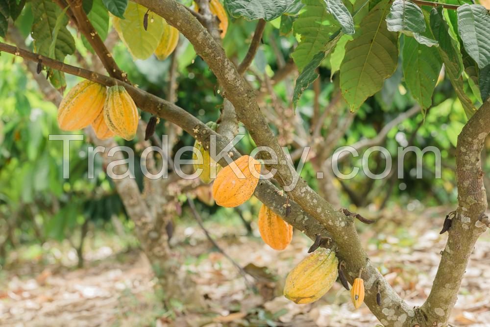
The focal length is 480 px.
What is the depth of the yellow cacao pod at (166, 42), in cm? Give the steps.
Edges: (171, 25), (161, 60)
True size ≈ 10.5 cm
Apparent size = √((171 − 161)² + (60 − 25)²) = 36 px
Distance from the camera = focal length × true size / apparent size = 480 × 10.5 / 36 = 140.0 cm
